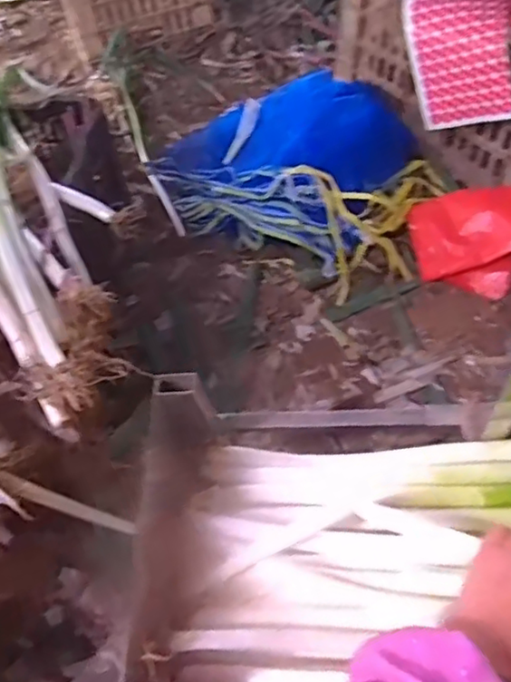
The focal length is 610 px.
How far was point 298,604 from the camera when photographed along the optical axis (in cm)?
61.4

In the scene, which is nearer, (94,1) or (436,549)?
(436,549)

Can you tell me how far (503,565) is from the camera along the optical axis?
0.492 meters

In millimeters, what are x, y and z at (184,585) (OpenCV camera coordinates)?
(-69, 233, 612)

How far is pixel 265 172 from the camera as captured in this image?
1.076 meters

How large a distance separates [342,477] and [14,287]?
430 mm

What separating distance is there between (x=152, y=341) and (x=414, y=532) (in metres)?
0.551

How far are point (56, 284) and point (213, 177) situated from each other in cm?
49.5

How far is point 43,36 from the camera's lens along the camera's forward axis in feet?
4.985

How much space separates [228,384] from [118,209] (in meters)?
0.321

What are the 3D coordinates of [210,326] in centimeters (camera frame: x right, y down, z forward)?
(-7.4, -2.5, 100.4)

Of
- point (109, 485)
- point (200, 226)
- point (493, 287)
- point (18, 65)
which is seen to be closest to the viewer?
point (109, 485)

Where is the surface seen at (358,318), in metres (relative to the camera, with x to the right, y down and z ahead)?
(0.175, -0.039, 1.058)

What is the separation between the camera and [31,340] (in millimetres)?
675

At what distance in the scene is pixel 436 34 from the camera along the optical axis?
980 millimetres

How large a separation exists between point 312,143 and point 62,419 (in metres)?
0.668

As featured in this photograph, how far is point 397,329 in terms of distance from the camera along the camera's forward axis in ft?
3.383

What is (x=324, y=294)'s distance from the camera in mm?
1066

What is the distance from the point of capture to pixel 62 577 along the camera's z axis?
83.2 centimetres

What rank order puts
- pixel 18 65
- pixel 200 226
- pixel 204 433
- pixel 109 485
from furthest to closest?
pixel 18 65 → pixel 200 226 → pixel 109 485 → pixel 204 433

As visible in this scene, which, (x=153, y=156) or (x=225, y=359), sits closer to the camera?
(x=225, y=359)

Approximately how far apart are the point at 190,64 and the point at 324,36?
325 millimetres

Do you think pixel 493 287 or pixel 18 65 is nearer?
pixel 493 287
